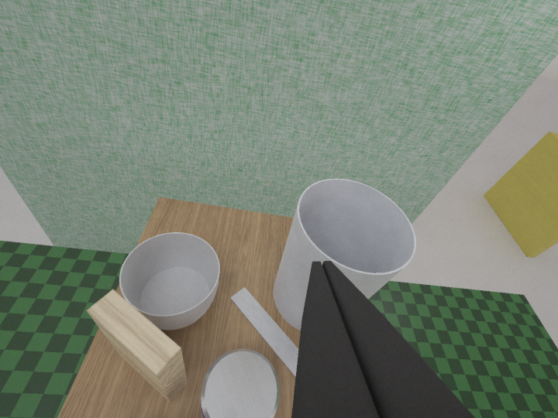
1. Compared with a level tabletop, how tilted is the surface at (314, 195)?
88°.
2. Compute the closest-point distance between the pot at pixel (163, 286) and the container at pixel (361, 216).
7.8 cm.
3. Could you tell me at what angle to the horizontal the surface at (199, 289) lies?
0°.
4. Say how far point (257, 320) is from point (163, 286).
13.8 cm.
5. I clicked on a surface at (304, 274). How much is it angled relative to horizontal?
88°.
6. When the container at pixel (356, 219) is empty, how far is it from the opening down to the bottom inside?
17.8 cm.
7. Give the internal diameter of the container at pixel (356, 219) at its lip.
12.8 cm.
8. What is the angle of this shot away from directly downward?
44°.
